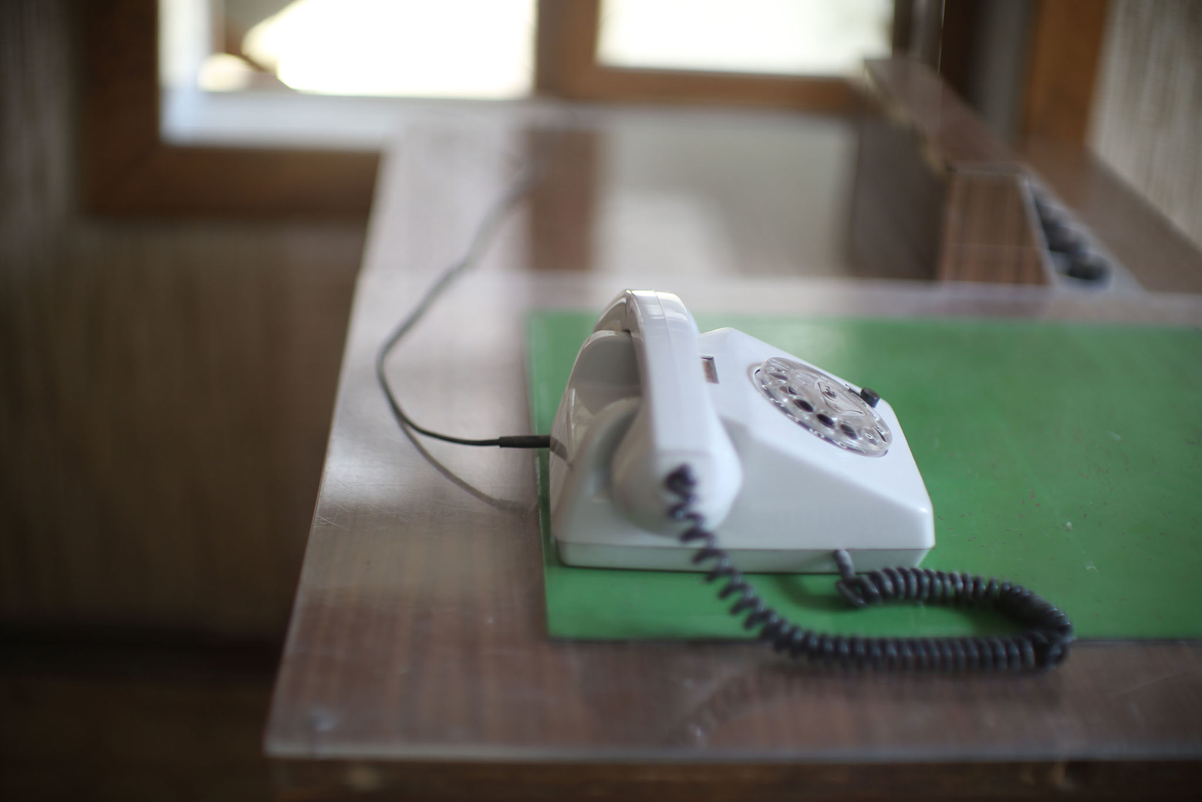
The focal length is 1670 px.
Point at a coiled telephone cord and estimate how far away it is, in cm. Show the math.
Position in the image: (888, 588)
Opposite edges: (694, 563), (1065, 653)
Size in the image = √((1065 - 694)² + (653 - 563)²) = 382 px
Physical size ≈ 22.0 cm
Depth = focal length · physical size / size in the image = 1670 · 22.0 / 382 = 96.2 cm
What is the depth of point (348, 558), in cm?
102.9
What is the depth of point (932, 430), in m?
1.233
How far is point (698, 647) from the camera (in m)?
0.962
